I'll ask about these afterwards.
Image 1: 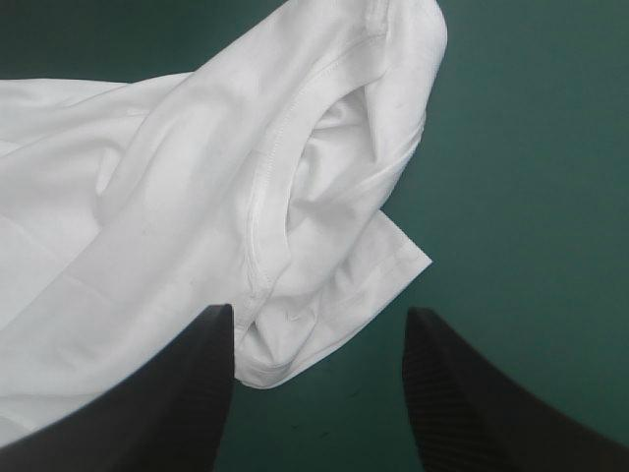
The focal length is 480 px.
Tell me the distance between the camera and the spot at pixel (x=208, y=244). Approximately 314 millimetres.
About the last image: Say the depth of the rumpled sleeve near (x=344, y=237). Approximately 296 millimetres.
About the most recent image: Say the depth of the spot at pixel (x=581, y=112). Approximately 297 millimetres.
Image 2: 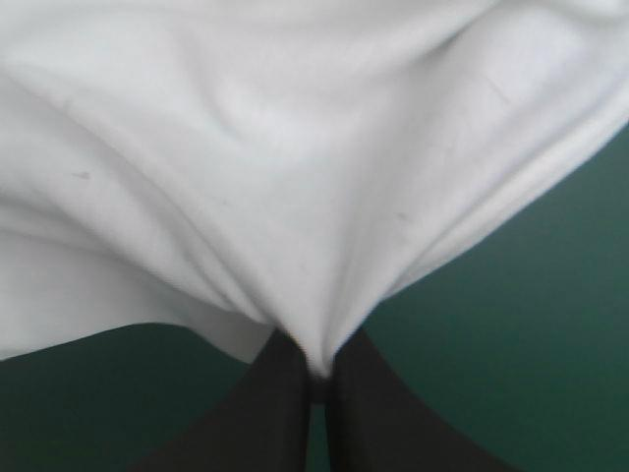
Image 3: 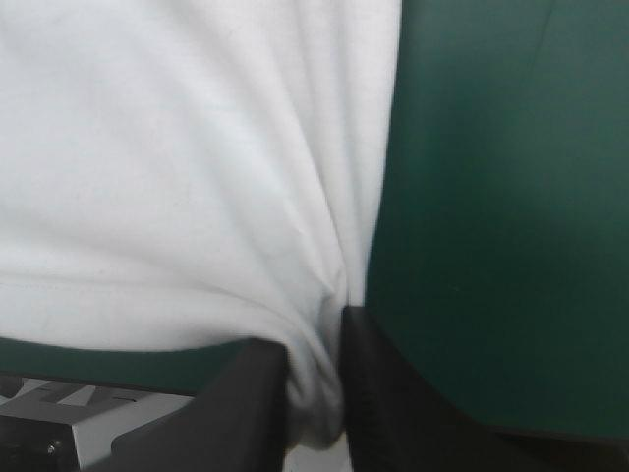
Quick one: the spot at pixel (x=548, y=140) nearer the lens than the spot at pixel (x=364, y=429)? Nope.
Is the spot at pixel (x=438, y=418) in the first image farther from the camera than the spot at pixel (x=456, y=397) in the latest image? Nope.
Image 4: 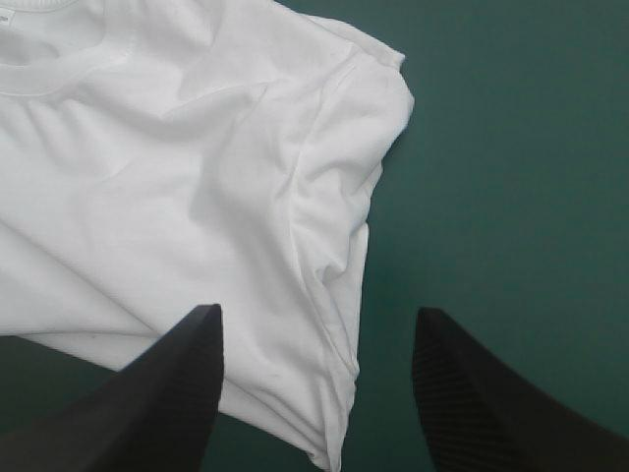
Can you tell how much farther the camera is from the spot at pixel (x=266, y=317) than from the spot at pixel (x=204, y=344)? Approximately 217 millimetres.
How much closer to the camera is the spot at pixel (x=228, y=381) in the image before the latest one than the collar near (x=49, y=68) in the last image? 250 millimetres.
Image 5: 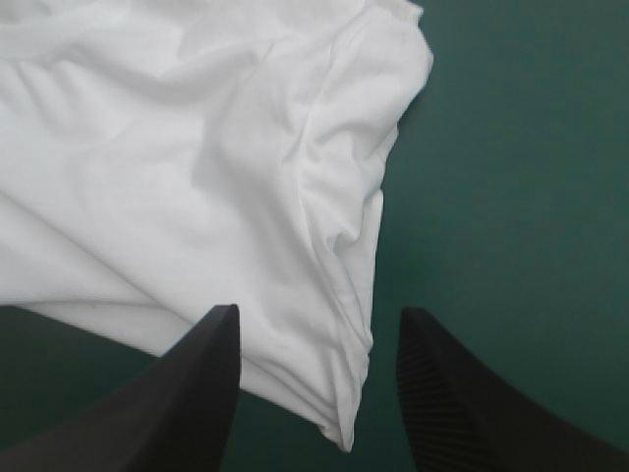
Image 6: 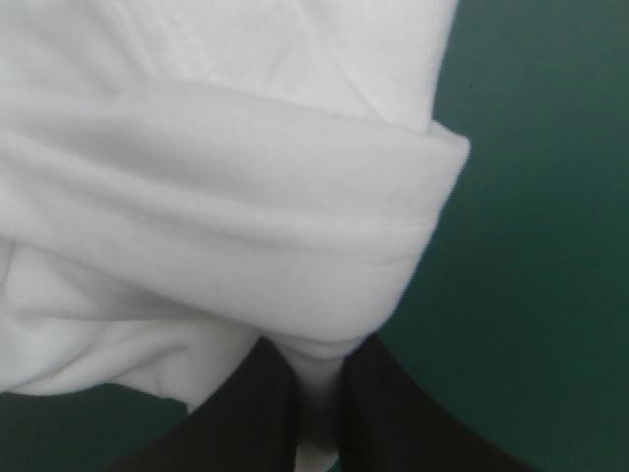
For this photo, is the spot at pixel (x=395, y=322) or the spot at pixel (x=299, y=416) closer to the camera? The spot at pixel (x=299, y=416).
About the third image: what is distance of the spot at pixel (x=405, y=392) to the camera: Approximately 81 millimetres.
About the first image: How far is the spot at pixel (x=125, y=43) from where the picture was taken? Approximately 328 millimetres.
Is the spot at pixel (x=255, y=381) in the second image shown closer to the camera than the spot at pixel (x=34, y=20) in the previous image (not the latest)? Yep.
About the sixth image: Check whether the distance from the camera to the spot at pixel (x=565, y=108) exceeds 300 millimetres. Nope.
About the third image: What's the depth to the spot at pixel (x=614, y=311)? Approximately 145 millimetres.
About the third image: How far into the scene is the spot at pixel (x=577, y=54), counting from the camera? Approximately 131 millimetres.
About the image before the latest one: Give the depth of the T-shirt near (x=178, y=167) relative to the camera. Approximately 303 millimetres.
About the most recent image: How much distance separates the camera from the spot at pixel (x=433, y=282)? Approximately 180 millimetres.
